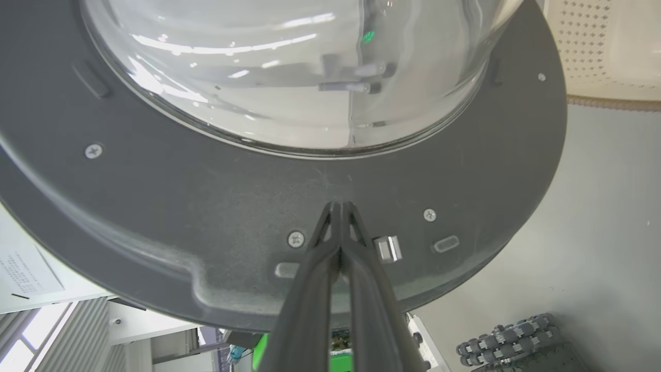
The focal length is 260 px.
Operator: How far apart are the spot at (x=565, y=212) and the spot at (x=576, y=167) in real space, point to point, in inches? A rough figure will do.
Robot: 3 inches
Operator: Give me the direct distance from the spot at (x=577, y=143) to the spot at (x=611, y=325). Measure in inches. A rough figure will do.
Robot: 11 inches
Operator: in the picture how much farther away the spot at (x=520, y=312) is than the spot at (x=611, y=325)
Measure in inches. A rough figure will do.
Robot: 6 inches
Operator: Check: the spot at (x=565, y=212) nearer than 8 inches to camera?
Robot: no
